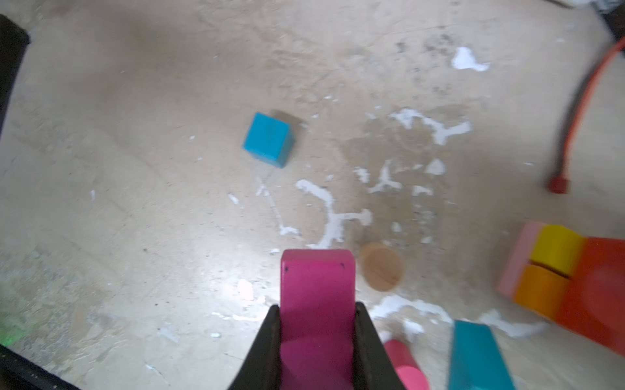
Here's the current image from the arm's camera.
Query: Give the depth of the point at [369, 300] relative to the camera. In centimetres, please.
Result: 18.4 cm
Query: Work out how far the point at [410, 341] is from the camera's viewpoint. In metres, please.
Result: 0.180 m
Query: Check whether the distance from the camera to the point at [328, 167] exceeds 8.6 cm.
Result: yes
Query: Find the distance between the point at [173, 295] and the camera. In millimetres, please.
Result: 191 mm
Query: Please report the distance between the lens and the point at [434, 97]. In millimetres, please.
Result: 198 mm
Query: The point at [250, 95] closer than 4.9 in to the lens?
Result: no
